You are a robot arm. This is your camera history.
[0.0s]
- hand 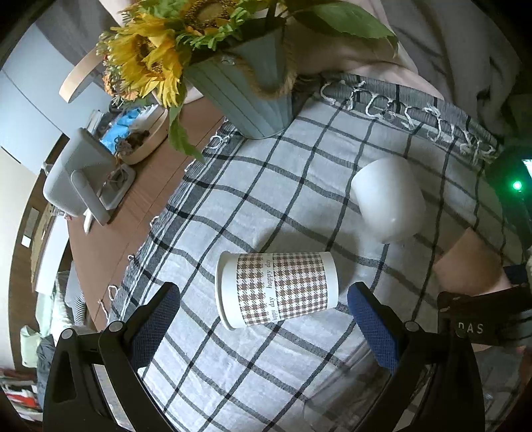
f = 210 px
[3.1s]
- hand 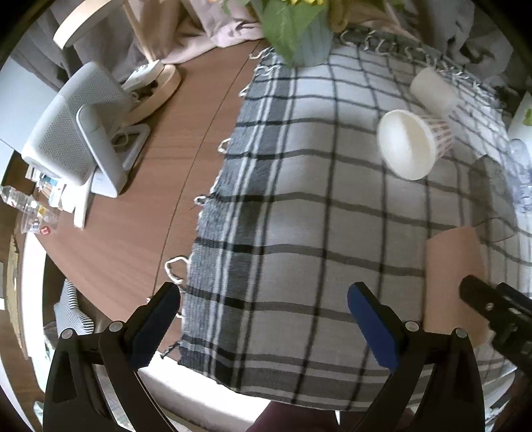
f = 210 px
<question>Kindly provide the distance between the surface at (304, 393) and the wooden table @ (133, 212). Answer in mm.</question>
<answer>approx. 308 mm</answer>
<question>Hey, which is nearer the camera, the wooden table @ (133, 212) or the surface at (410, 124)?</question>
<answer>the surface at (410, 124)</answer>
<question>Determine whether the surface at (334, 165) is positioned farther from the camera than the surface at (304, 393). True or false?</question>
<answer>true</answer>
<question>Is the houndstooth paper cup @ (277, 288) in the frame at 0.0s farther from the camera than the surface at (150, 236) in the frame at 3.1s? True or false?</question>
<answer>false</answer>
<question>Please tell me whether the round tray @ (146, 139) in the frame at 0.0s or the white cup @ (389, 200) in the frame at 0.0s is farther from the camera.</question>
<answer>the round tray</answer>
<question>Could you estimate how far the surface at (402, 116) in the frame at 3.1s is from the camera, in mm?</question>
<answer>approx. 139 mm</answer>
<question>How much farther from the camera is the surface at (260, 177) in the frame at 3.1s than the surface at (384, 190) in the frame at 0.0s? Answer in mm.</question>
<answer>66 mm</answer>
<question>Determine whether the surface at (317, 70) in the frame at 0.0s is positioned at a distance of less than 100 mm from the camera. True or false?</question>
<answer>false</answer>
